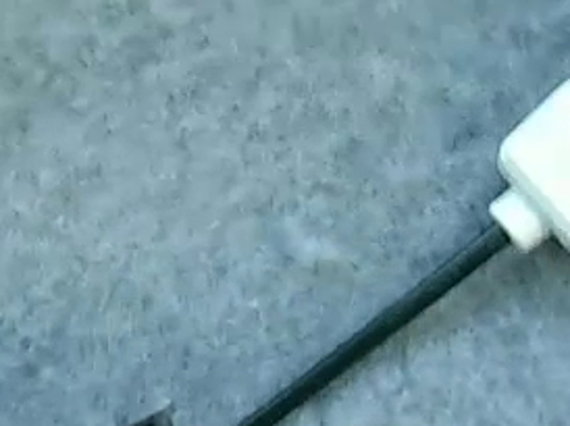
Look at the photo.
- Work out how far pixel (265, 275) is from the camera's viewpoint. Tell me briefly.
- 22 centimeters or so.
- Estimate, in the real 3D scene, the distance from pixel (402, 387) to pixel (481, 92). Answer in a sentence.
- I'd say 7 centimeters.
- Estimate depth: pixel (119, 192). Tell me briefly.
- Looks like 23 centimeters.
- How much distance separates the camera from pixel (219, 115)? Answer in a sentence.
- It's 23 centimeters away.
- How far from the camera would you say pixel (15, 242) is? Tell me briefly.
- Around 23 centimeters.
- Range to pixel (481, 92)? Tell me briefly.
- Depth: 21 centimeters.
